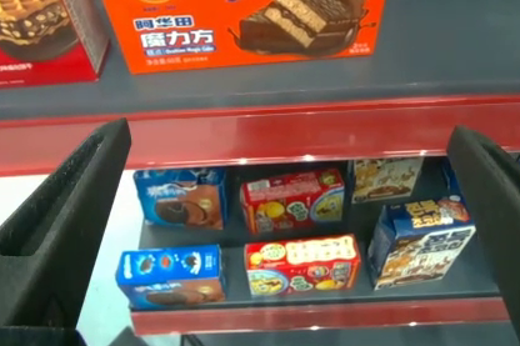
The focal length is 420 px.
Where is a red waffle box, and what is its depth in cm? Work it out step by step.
Location: (304, 265)
Opposite edges: (248, 271), (359, 260)
Span in the image = sqrt((359 - 248)^2 + (271 - 260)^2) = 112 px
True span: about 14.4 cm
Depth = focal length * true span / span in the image = 420 * 14.4 / 112 = 54.0 cm
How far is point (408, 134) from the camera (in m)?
0.263
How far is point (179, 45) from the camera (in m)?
0.259
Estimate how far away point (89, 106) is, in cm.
26.1
